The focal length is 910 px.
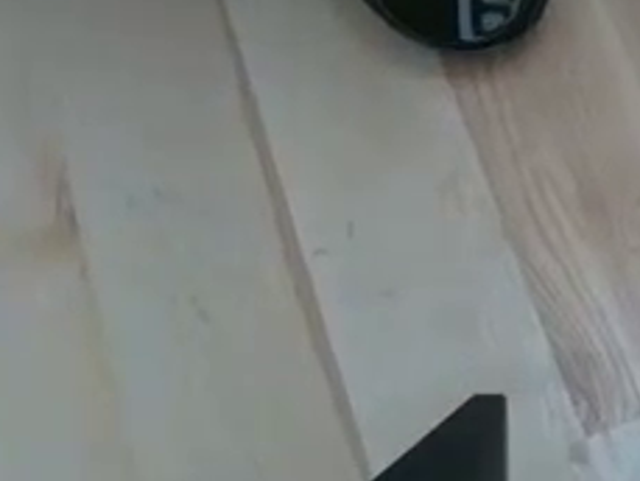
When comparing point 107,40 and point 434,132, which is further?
point 107,40

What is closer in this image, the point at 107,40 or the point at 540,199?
the point at 540,199

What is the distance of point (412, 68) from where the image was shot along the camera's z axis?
219mm

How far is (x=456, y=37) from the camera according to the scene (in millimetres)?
213

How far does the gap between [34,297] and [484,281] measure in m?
0.096

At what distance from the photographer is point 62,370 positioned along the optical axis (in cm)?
20.3

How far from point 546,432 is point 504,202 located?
5.3cm

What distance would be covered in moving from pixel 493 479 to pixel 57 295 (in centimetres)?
14.5

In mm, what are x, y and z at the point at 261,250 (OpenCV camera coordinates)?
(-12, 2, 207)

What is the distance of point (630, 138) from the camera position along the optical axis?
0.672 feet

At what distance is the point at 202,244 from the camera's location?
0.687 feet

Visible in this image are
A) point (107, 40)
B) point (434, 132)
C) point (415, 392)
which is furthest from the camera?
point (107, 40)

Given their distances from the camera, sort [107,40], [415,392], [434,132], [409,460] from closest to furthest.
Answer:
[409,460] < [415,392] < [434,132] < [107,40]

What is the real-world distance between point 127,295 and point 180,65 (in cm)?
5.7

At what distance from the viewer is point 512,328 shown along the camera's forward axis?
0.192 meters

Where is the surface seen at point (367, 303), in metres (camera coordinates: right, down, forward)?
(0.011, 0.014, 0.199)

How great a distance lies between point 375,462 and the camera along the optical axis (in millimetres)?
186

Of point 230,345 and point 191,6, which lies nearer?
point 230,345

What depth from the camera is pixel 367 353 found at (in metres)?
0.195

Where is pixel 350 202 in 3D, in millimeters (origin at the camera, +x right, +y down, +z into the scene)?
(8, -8, 208)

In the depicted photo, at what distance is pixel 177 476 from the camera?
0.192m

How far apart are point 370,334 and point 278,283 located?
2.3 centimetres

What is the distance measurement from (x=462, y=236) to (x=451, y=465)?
0.403 feet
